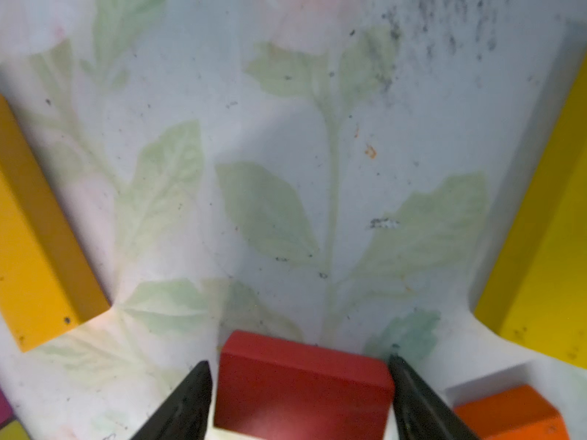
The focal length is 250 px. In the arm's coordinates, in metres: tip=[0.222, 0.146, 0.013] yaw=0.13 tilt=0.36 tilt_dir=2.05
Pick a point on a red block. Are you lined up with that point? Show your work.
Red block: pixel (303, 384)
Going straight down, the gripper lands at: (302, 366)
Error right in the image ≈ 0.001 m
Error up in the image ≈ 0.002 m
Image right, in the arm's axes = (cos(yaw), sin(yaw)) = (cos(0.13), sin(0.13)) = (0.992, 0.130)
Image up, in the arm's axes = (-sin(yaw), cos(yaw)) = (-0.130, 0.992)
Move = error right * image right + error up * image up = 0.001 * (0.992, 0.130) + 0.002 * (-0.130, 0.992) = (0.001, 0.002) m
Target = tip + move = (0.222, 0.146) + (0.001, 0.002) = (0.223, 0.148) m
Length of the move = sqrt(0.001^2 + 0.002^2) = 0.002 m
Lined up (within 0.02 m)? 0.002 < 0.02, so yes
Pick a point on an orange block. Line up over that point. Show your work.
Orange block: pixel (510, 414)
Going straight down, the gripper lands at: (302, 366)
Error right in the image ≈ 0.072 m
Error up in the image ≈ -0.008 m
Image right, in the arm's axes = (cos(yaw), sin(yaw)) = (cos(0.13), sin(0.13)) = (0.992, 0.130)
Image up, in the arm's axes = (-sin(yaw), cos(yaw)) = (-0.130, 0.992)
Move = error right * image right + error up * image up = 0.072 * (0.992, 0.130) + (-0.008) * (-0.130, 0.992) = (0.072, 0.001) m
Target = tip + move = (0.222, 0.146) + (0.072, 0.001) = (0.294, 0.147) m
Length of the move = sqrt(0.072^2 + 0.001^2) = 0.072 m
Lined up to begin with (within 0.02 m)? 0.072 >= 0.02, so no
